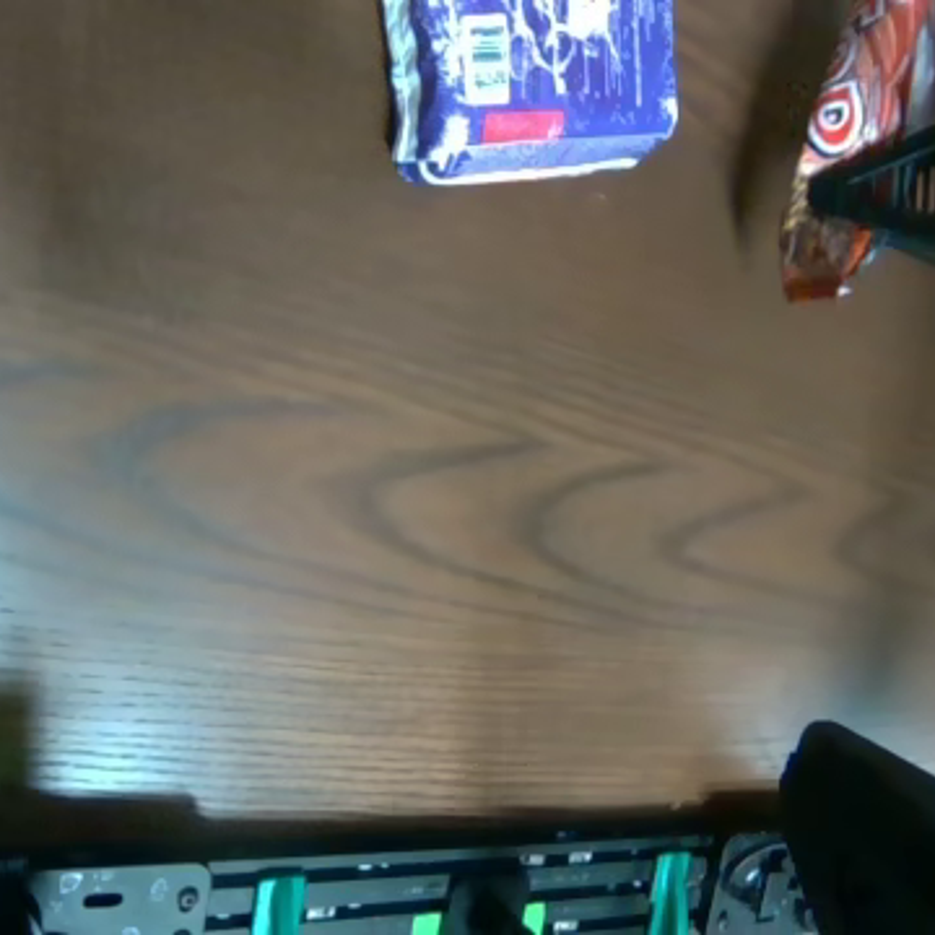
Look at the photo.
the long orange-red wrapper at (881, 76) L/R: right
